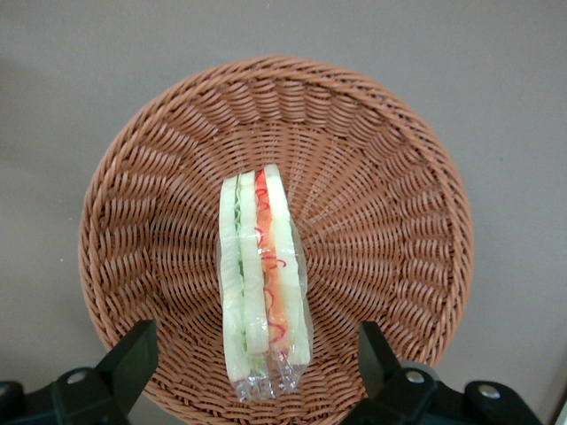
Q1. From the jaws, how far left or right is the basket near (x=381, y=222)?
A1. Right by 3.7 inches.

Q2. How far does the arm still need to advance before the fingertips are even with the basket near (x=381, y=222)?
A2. About 5.3 inches.

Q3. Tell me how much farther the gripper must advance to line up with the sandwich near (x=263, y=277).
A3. About 1.7 inches.

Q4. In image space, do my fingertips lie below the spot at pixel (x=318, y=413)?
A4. No.

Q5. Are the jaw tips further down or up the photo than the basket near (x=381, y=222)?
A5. Down.

